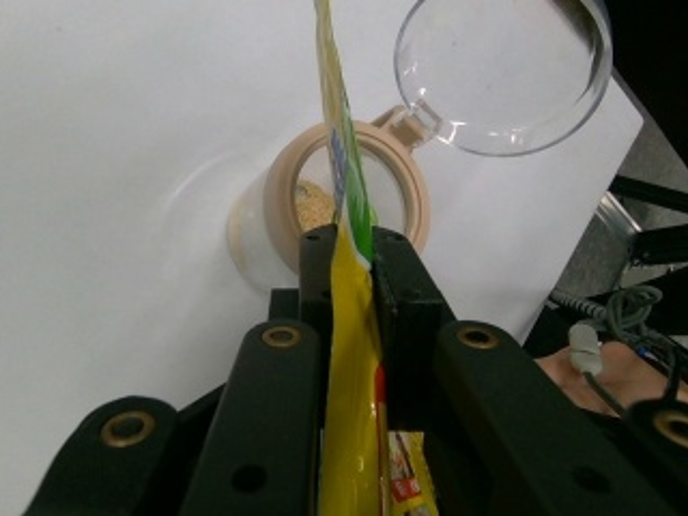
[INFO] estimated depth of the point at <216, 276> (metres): 0.273
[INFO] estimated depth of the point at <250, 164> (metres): 0.290
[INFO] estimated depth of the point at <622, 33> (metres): 1.191
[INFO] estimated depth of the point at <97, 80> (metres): 0.254
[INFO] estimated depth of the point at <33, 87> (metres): 0.238
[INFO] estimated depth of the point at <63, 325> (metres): 0.234
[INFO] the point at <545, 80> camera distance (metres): 0.193
